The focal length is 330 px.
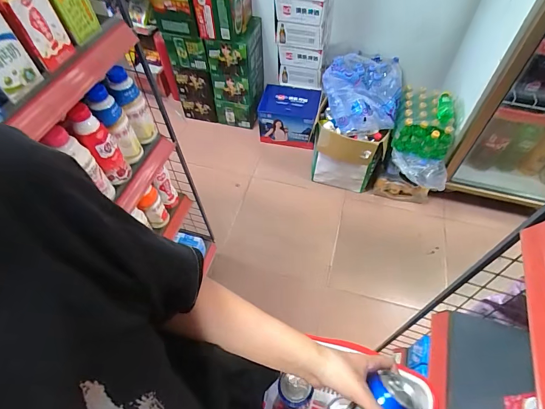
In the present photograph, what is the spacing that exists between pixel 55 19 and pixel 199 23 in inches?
43.11

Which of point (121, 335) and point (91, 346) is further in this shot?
point (121, 335)

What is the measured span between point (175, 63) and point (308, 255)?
4.016 ft

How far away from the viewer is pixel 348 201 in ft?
5.675

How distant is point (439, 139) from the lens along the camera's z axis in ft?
4.479

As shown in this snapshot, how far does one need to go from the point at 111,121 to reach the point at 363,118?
3.457 feet

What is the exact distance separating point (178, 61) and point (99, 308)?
1.761 m

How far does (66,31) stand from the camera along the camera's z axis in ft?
1.865

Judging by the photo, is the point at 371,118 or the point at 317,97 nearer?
the point at 371,118

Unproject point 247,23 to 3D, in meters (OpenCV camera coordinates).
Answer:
(-0.103, -0.813, 1.483)

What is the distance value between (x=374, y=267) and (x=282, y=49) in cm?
124.3

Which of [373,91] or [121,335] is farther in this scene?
[373,91]

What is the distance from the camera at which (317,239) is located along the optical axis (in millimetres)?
1724

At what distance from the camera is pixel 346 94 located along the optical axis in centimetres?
143.0

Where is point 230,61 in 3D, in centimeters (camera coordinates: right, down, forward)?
(-20.1, -71.4, 165.5)

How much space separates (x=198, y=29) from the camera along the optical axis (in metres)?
1.527

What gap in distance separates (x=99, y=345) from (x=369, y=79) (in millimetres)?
1529

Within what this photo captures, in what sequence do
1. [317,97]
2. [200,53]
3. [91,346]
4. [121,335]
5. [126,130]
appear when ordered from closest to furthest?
1. [91,346]
2. [121,335]
3. [126,130]
4. [200,53]
5. [317,97]

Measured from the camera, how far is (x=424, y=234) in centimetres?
157.9

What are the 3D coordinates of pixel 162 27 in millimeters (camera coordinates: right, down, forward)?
(-512, -841, 1596)

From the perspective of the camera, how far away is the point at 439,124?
55.54 inches

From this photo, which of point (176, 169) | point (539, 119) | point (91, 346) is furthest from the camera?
point (539, 119)

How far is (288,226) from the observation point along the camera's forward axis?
5.762 feet
